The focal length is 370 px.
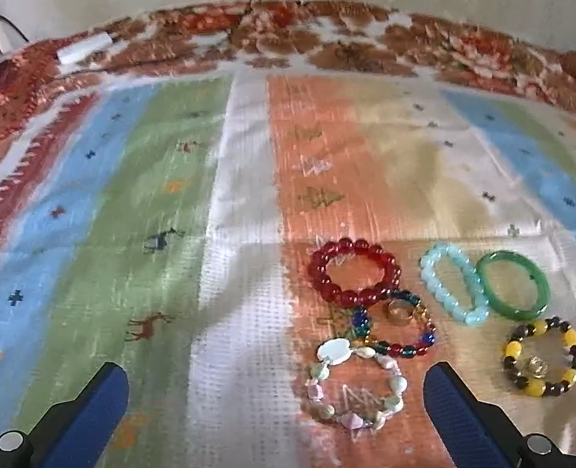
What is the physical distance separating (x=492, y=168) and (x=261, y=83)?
379 mm

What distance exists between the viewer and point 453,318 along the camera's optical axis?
253mm

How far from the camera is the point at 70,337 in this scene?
224mm

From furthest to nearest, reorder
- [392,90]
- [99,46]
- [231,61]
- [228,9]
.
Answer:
[228,9] → [99,46] → [231,61] → [392,90]

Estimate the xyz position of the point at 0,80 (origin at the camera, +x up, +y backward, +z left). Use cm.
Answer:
(40.3, -63.7, 70.0)

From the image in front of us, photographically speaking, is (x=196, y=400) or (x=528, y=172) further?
(x=528, y=172)

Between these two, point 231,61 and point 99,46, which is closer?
point 231,61

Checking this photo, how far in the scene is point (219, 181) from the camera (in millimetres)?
368

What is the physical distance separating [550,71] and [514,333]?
946mm

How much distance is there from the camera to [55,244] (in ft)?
0.968

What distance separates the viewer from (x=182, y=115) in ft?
1.577

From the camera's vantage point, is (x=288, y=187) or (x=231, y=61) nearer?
(x=288, y=187)

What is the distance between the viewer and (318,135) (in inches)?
17.52

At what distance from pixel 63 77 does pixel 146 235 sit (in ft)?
1.994

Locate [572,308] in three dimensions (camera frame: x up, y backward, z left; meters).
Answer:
(-0.060, -0.256, -0.262)

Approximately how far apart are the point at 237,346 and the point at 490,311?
0.200m

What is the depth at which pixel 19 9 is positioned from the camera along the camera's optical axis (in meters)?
0.724

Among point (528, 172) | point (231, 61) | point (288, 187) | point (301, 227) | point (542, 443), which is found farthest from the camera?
point (231, 61)

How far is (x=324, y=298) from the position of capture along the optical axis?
265mm

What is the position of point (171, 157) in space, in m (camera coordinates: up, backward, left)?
(0.090, -0.401, 0.133)

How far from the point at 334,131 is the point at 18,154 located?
1.495 ft

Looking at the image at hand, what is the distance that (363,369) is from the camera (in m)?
0.222

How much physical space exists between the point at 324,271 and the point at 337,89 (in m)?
0.390
